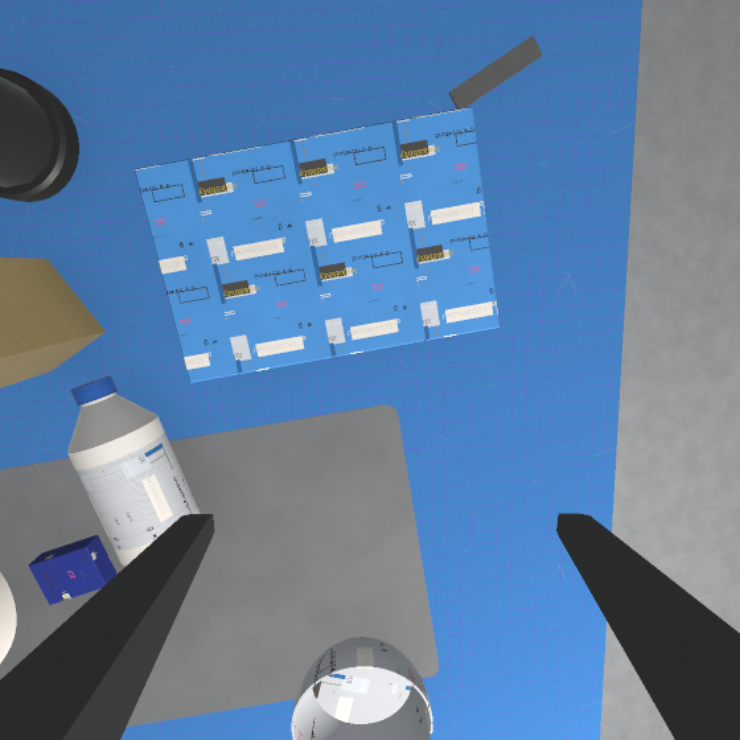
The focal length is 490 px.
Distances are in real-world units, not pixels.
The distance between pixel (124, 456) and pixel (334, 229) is 22.9 cm.
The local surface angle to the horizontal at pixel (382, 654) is 82 deg.
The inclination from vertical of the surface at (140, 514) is 71 deg.
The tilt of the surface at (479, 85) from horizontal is 1 deg.
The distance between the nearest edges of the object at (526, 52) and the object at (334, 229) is 2.5 cm.
